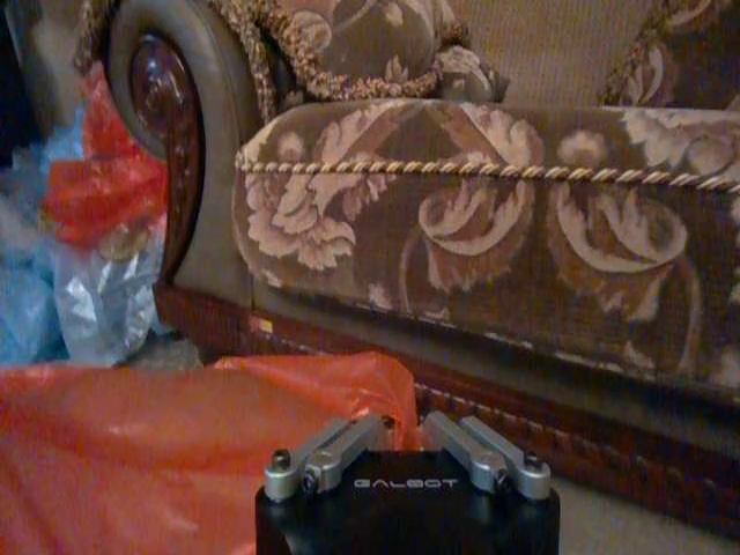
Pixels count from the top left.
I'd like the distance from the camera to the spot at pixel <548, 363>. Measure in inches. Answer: 22.1
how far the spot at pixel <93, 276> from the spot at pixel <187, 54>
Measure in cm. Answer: 47.0
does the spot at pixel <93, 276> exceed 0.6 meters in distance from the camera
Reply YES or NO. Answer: YES
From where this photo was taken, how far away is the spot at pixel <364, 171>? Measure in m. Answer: 0.510
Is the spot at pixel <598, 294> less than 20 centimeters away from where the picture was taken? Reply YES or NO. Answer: NO
